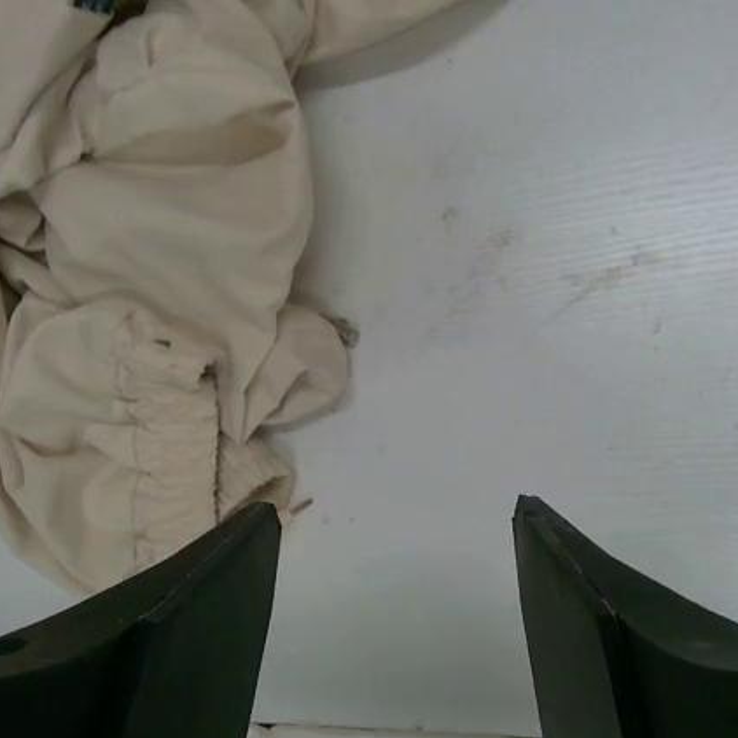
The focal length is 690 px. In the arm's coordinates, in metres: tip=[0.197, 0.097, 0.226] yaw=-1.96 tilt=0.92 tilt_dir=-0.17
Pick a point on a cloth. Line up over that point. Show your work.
Cloth: at (91, 187)
Going straight down, the gripper lands at: (521, 467)
Offset right in the image ≈ -0.183 m
Offset up in the image ≈ 0.130 m
Image right, in the arm's axes = (cos(yaw), sin(yaw)) = (cos(-1.96), sin(-1.96)) = (-0.379, -0.925)
Image up, in the arm's axes = (-sin(yaw), cos(yaw)) = (0.925, -0.379)
Move = offset right · image right + offset up · image up = -0.183 · (-0.379, -0.925) + 0.130 · (0.925, -0.379) = (0.190, 0.120) m
Goal = tip + move = (0.197, 0.097) + (0.190, 0.120) = (0.387, 0.217) m
Length of the move = √(0.190² + 0.120²) = 0.225 m
Lined up before the move (within 0.02 m)? 0.225 ≥ 0.02, so no
